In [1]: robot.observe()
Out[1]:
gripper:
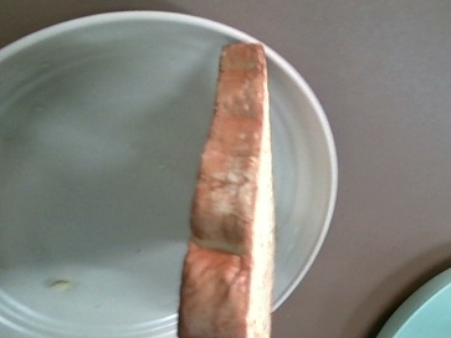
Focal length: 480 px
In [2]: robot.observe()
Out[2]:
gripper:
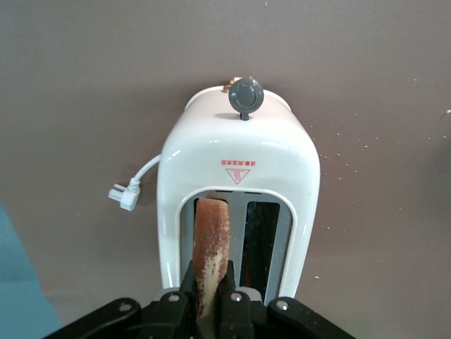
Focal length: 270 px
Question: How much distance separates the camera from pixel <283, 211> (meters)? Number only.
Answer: 0.212

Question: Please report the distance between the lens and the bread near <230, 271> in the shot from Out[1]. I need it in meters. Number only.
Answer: 0.111

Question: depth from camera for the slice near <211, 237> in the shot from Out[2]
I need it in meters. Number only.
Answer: 0.147

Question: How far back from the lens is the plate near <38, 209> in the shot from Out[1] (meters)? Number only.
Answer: 0.232

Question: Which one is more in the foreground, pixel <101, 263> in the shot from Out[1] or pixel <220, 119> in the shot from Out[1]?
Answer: pixel <220, 119> in the shot from Out[1]

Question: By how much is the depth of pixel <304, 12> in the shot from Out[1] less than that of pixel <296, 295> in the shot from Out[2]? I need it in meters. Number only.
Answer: 0.230

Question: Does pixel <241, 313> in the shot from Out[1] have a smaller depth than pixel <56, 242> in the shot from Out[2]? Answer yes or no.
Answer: yes

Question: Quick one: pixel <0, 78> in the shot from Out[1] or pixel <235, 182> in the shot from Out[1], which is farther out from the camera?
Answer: pixel <0, 78> in the shot from Out[1]

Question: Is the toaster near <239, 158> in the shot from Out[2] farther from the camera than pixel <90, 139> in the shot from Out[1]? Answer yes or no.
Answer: no

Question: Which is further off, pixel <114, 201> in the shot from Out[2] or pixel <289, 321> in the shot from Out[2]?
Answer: pixel <114, 201> in the shot from Out[2]

